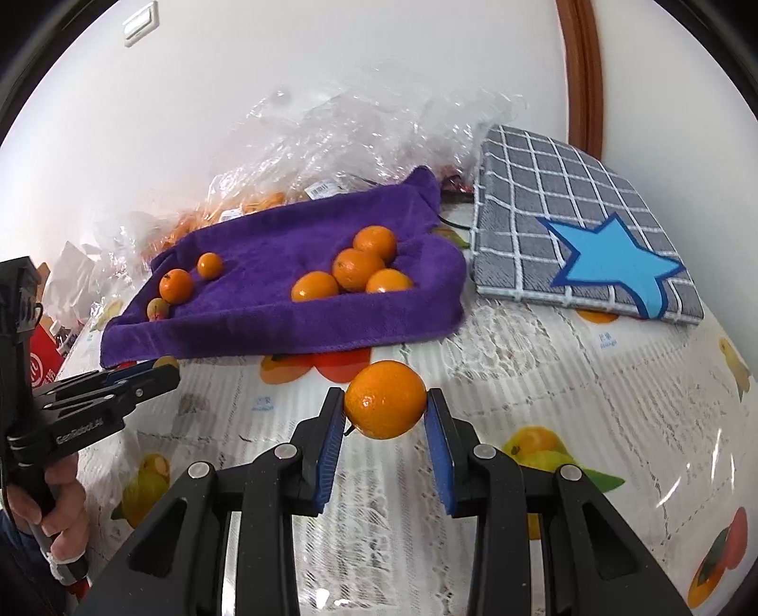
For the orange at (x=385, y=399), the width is 3.2 centimetres.
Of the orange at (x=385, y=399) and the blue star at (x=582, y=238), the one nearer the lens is the orange.
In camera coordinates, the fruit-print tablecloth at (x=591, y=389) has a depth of 14.7 centimetres.
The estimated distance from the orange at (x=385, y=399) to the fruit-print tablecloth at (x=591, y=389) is 13.6 centimetres.
